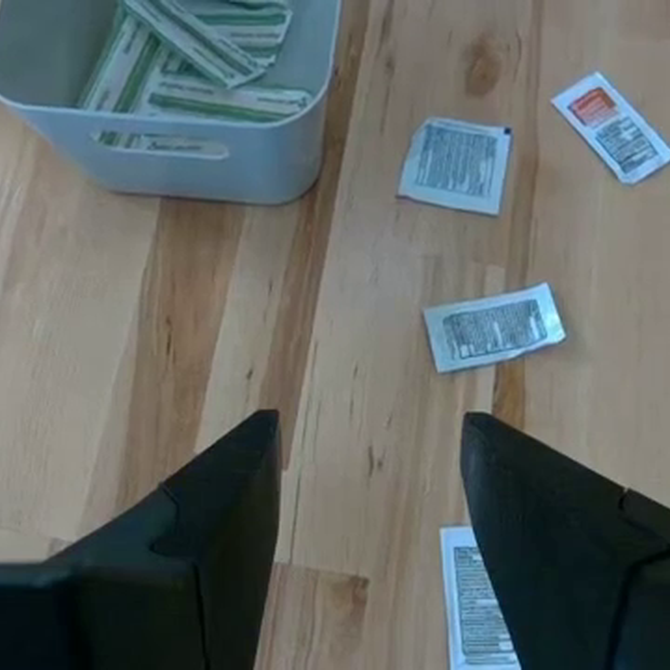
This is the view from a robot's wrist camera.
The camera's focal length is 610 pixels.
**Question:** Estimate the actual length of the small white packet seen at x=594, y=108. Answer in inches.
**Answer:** Approximately 2.4 in.

